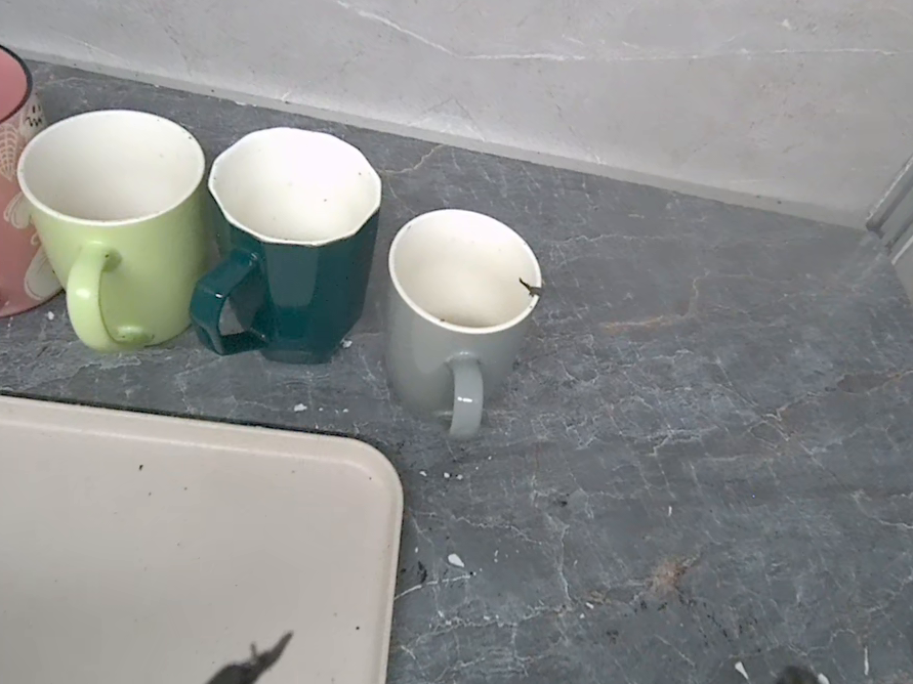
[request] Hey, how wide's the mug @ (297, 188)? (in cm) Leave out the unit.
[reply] 7.4
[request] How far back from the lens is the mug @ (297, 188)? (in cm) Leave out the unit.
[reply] 37.5
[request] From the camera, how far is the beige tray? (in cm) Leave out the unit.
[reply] 31.4
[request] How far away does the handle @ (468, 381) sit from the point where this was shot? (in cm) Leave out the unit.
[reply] 33.5
